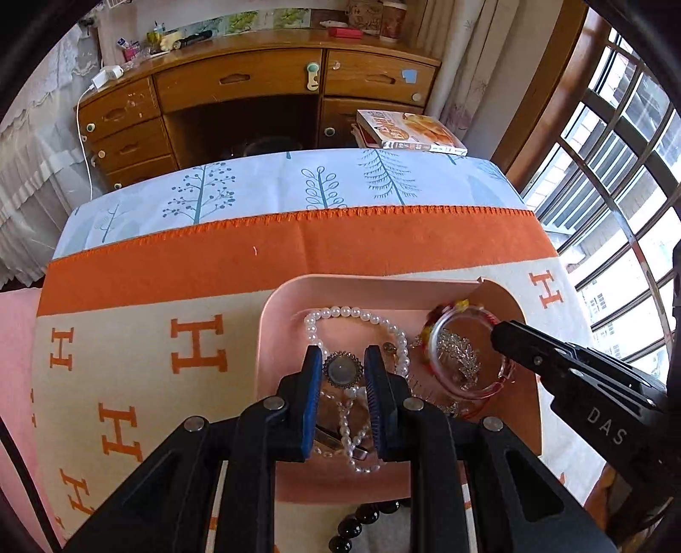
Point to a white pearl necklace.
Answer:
(353, 315)

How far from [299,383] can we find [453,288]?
0.127 metres

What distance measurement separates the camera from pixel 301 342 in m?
0.178

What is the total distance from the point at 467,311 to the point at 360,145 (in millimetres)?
548

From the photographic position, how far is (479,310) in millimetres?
175

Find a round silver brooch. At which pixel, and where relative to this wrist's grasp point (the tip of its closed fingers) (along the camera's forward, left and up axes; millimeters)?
(343, 369), offset (8, -3, -9)

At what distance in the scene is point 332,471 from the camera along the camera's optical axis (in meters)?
0.131

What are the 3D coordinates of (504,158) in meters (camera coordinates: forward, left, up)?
(0.587, -0.485, 0.382)

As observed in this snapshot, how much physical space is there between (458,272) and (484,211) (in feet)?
0.371

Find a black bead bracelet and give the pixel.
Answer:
[362,521]

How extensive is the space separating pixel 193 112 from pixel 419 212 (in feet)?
2.697

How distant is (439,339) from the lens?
0.571ft

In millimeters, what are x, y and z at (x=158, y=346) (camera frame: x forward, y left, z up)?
(165, 140, -45)

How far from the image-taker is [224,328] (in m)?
0.180

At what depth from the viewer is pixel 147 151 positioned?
2.046 feet

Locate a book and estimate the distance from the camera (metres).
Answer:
(409, 132), 0.526 metres

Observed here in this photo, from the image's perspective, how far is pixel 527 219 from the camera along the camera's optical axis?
281 millimetres

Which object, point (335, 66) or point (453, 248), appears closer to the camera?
point (453, 248)

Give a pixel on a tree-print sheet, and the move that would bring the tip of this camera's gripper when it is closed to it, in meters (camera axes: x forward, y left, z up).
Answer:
[273, 187], offset (0.121, 0.068, 0.140)

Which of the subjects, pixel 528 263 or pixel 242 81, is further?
pixel 242 81

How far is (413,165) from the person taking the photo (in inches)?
11.74

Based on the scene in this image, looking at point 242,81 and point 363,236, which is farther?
point 242,81

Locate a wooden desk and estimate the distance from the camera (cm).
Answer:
[256, 85], 55.1 cm
